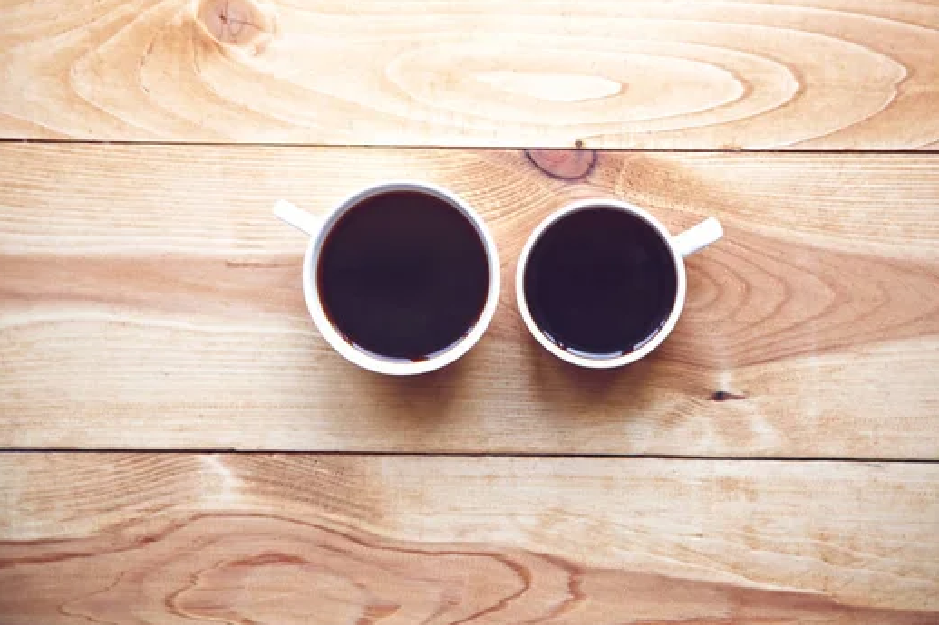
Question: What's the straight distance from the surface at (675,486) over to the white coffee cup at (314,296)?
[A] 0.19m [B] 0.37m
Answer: [A] 0.19m

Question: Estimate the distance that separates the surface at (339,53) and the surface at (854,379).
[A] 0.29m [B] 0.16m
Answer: [A] 0.29m

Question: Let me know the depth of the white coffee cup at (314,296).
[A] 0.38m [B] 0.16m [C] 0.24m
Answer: [A] 0.38m

